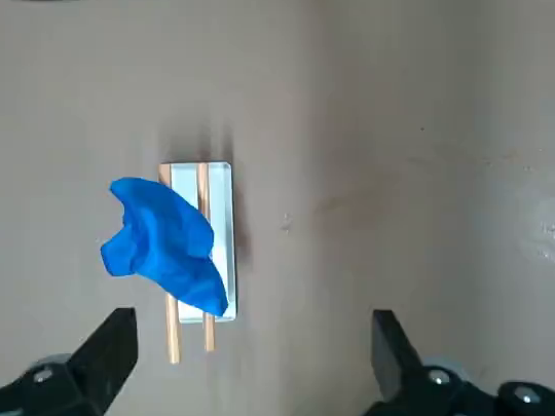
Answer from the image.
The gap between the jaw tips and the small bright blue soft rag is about 11.5 in.
